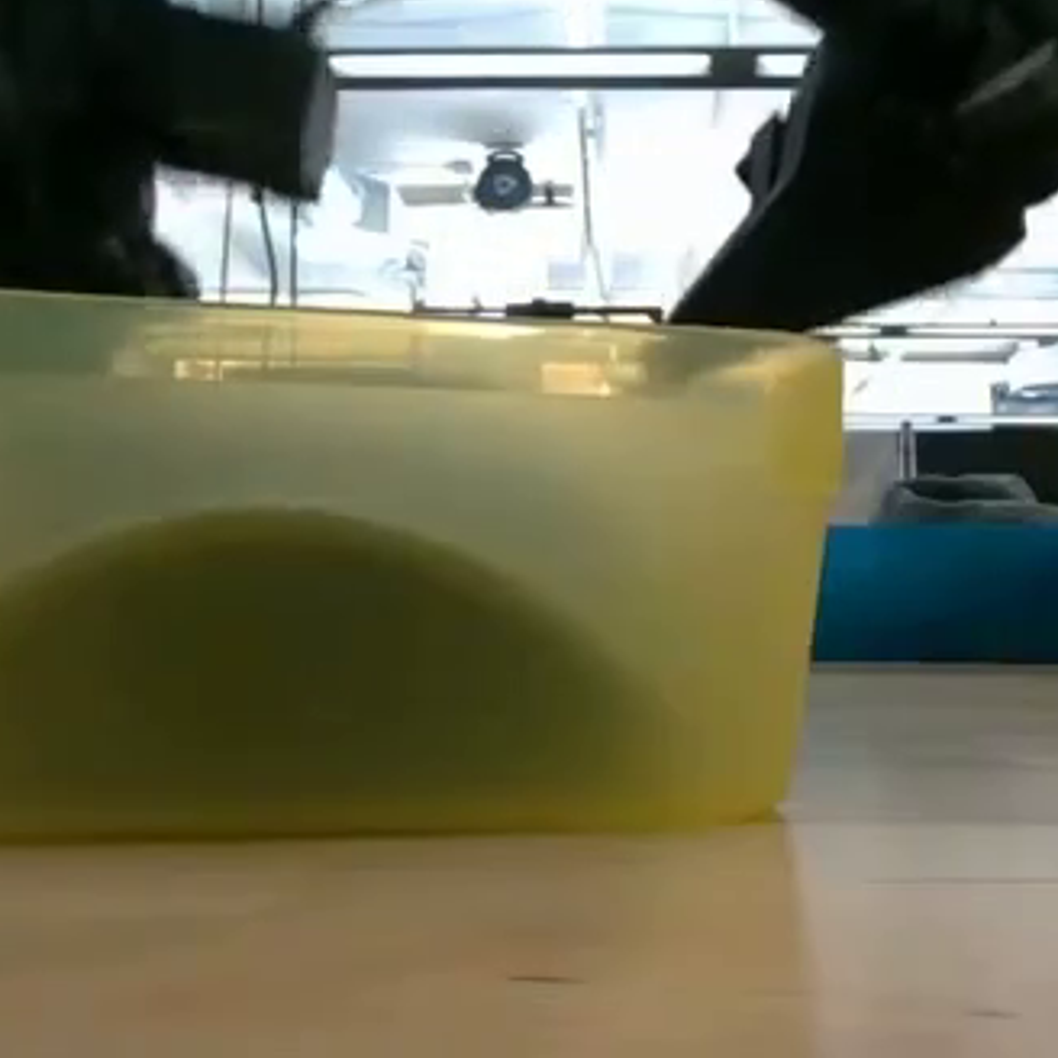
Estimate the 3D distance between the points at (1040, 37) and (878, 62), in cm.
9.7
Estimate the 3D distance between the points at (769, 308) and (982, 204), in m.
0.053
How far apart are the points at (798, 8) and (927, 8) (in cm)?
5.2
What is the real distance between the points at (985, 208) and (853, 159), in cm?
3.2
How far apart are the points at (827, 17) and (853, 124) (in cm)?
6.6
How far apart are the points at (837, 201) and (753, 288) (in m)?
0.029
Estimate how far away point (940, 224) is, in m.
0.236
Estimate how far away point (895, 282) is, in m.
0.251
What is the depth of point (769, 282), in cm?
25.5
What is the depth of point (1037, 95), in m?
0.197
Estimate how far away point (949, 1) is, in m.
0.240
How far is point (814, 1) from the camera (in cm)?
27.8
